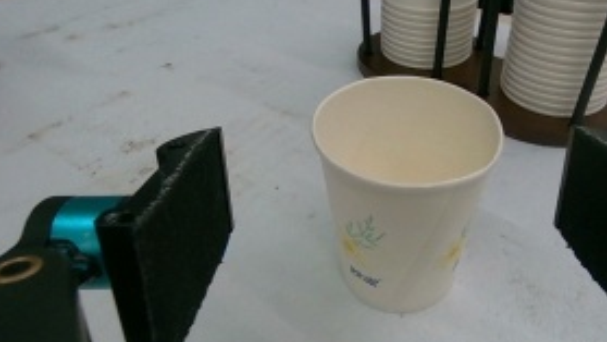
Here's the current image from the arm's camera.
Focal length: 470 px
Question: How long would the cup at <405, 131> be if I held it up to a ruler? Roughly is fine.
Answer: 10 cm

